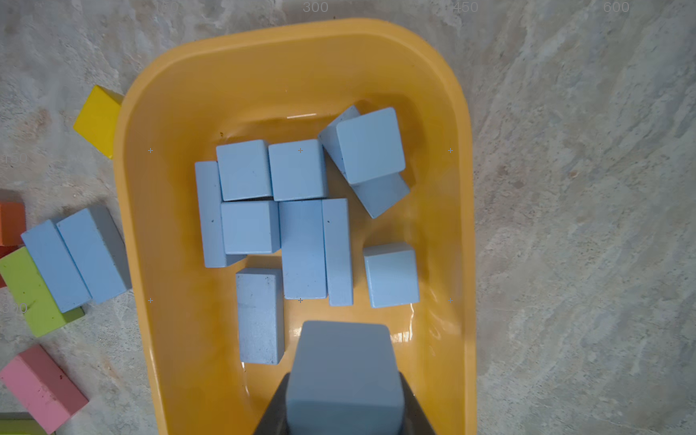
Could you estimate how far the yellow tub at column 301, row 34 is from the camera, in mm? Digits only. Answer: 117
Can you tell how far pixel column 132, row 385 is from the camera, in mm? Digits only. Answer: 211
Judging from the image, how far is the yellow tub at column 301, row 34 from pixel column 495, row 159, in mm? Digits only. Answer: 137
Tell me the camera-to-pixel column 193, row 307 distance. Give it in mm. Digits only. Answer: 164
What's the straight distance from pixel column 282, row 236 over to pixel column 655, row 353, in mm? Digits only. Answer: 263
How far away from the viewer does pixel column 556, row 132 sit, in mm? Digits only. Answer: 176
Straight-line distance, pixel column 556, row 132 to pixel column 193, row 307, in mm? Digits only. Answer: 251
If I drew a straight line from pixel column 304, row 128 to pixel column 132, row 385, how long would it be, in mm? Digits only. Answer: 236
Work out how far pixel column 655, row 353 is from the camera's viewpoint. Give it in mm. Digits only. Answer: 184
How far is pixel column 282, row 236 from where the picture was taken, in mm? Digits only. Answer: 171
